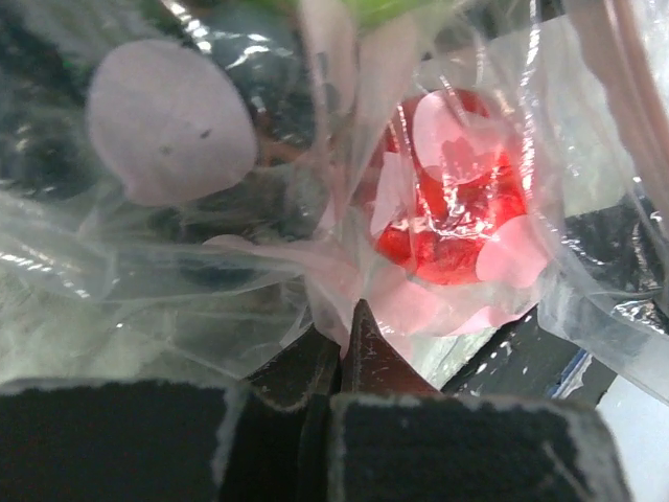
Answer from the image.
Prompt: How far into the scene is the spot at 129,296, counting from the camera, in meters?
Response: 0.123 meters

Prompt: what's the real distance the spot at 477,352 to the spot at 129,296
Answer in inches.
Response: 6.3 inches

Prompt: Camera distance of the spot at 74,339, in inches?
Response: 4.6 inches

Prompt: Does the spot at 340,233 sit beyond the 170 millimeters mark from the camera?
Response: Nope

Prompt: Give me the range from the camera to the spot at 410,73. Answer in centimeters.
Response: 11.7 centimeters

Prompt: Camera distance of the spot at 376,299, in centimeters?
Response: 14.7 centimeters

